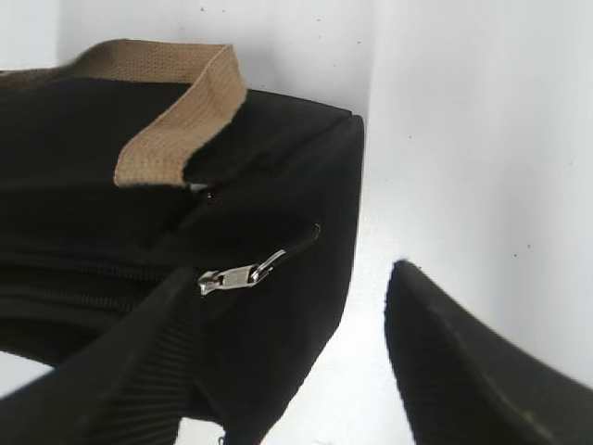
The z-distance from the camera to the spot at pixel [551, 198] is 301 mm.
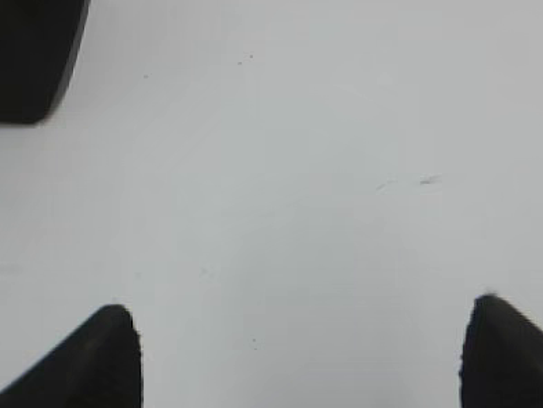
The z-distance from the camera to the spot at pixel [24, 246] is 377 mm.
